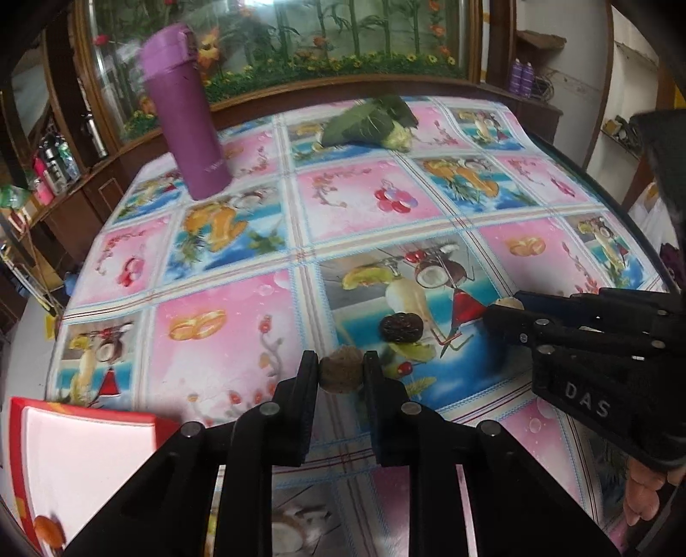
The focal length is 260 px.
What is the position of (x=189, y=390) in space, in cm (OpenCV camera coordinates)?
(-10.1, 6.8, 14.8)

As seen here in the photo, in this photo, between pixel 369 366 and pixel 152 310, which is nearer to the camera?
pixel 369 366

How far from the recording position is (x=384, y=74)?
890 mm

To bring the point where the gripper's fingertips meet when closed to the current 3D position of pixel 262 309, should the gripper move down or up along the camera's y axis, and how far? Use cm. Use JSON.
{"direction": "up", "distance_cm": 2.1}

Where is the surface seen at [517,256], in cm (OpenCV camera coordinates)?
(15.6, -3.0, 19.4)

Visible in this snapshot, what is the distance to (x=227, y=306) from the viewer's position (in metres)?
0.187

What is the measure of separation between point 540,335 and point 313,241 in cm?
18.1

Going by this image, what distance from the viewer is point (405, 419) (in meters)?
0.075

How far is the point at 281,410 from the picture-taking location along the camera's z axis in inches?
3.13

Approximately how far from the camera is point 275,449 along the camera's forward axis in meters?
0.068

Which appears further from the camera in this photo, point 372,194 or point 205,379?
point 372,194

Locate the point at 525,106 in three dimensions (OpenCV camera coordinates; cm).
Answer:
(94.7, -93.8, 84.7)

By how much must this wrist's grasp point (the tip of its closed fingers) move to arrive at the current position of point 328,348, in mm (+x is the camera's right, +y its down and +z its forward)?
(-7, 1, 32)

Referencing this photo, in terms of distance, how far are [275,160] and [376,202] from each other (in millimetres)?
178

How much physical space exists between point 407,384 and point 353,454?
51 millimetres

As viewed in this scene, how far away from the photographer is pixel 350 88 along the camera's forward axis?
889 mm

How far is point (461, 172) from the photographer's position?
280 mm

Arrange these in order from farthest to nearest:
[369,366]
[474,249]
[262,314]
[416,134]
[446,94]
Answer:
1. [446,94]
2. [416,134]
3. [474,249]
4. [262,314]
5. [369,366]

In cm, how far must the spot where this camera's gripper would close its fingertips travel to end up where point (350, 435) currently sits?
4.5

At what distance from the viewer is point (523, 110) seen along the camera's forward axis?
0.870 m

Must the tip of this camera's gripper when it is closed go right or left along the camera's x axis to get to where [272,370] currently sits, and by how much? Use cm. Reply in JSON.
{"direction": "left", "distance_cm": 4.2}

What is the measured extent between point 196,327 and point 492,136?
527mm

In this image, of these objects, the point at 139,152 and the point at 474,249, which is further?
the point at 139,152

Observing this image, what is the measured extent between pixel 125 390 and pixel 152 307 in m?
0.078

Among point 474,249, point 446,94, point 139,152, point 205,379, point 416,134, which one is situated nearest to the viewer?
point 205,379

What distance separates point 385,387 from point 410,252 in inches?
5.28

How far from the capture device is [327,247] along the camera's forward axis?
213 mm
